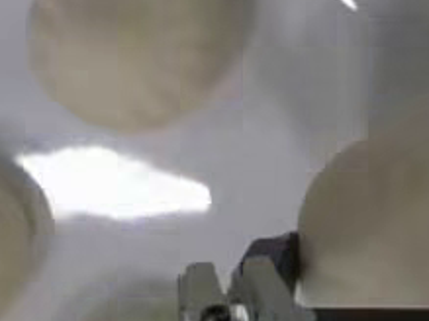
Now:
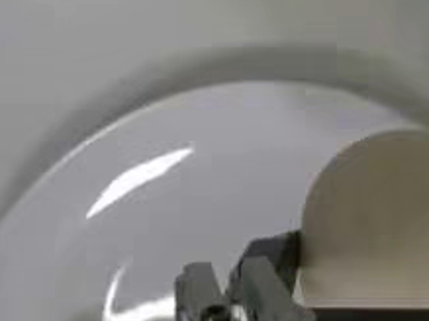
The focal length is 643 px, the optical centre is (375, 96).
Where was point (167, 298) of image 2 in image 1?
[11, 97]
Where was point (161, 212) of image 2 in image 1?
out of view
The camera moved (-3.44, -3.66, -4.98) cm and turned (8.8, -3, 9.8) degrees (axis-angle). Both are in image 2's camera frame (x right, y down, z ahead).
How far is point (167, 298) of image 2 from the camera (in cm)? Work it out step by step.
Same point in image 1: (11, 97)
Lens distortion: small
With the camera's turn undone = (11, 97) rotated by (-8.8, 3, -9.8) degrees = (61, 254)
Parallax in x = 61 - 167 = -106 px
Pixels from centre = 61 - 375 = -314 px
Depth = (focal length * move right - pixels from centre * move ahead) / parallax = (643 * (-3.44) - (-314) * (-4.98)) / (-106) = (-2211.92 - 1563.72) / (-106) = -3775.64 / (-106) = 35.6 cm
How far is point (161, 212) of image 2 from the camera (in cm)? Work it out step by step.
Same point in image 1: out of view, so can't triangulate
Estimated depth ~ 35.3 cm
